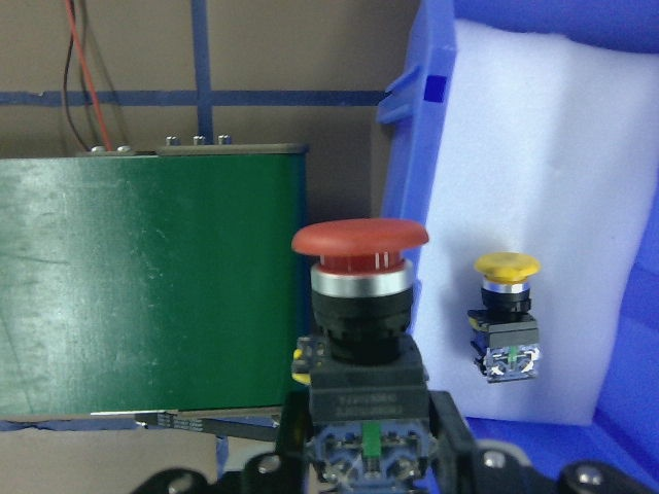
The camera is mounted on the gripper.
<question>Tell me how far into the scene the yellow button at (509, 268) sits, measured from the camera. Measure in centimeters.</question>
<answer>Approximately 29.0 centimeters.</answer>
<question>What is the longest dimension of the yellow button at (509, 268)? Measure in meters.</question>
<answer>around 0.038 meters</answer>
